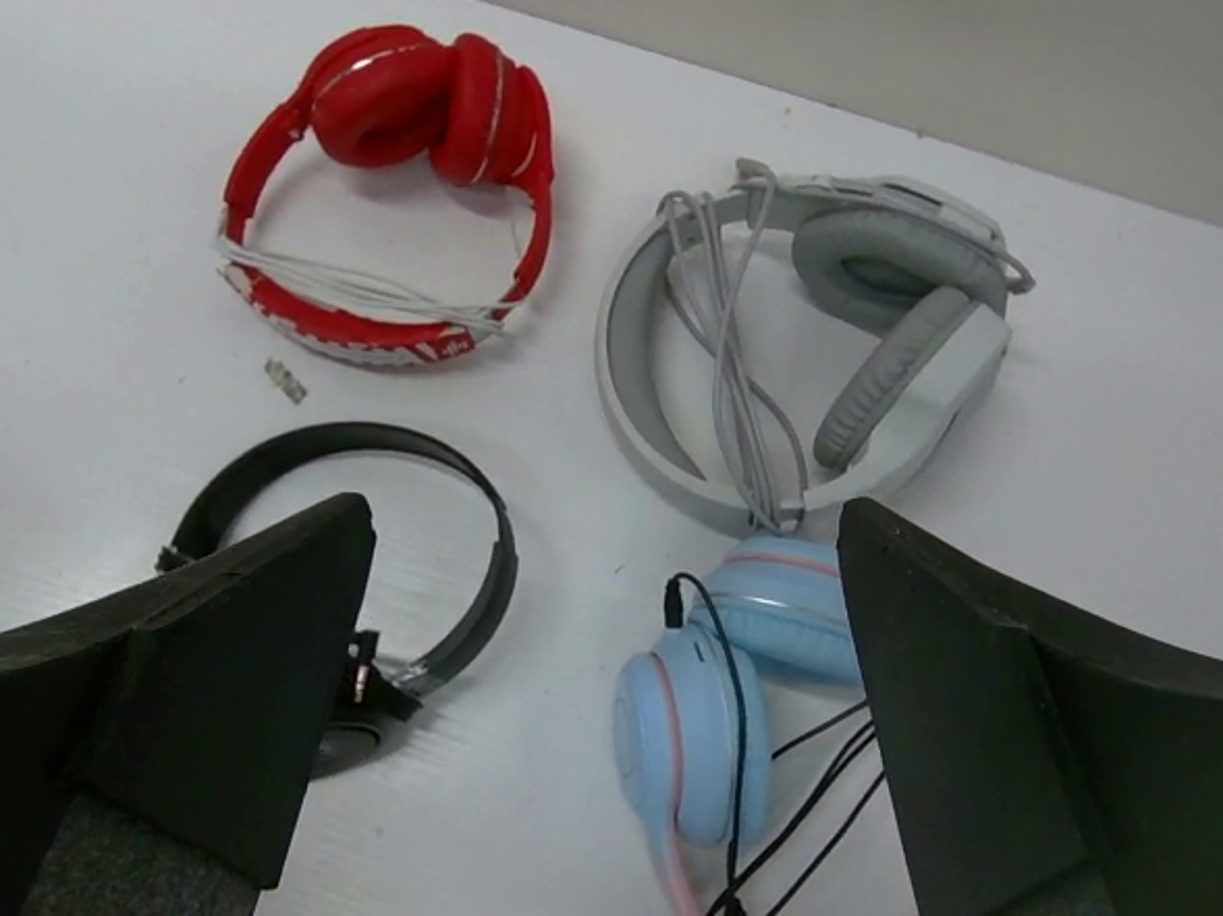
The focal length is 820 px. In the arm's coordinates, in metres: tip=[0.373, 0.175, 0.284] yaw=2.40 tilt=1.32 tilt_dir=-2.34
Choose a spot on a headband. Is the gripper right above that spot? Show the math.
Headband: at (285, 453)
Spot straight below the gripper: (571, 693)
Offset right in the picture ≈ -0.147 m
Offset up in the picture ≈ 0.109 m
Picture right, in the arm's axes = (cos(yaw), sin(yaw)) = (cos(2.40), sin(2.40)) = (-0.737, 0.675)
Picture up, in the arm's axes = (-sin(yaw), cos(yaw)) = (-0.675, -0.737)
Move = offset right · picture right + offset up · picture up = -0.147 · (-0.737, 0.675) + 0.109 · (-0.675, -0.737) = (0.035, -0.180) m
Goal = tip + move = (0.373, 0.175) + (0.035, -0.180) = (0.408, -0.005) m
Distance to move = √(0.035² + (-0.180)²) = 0.183 m
Lined up (within 0.02 m)? 0.183 ≥ 0.02, so no
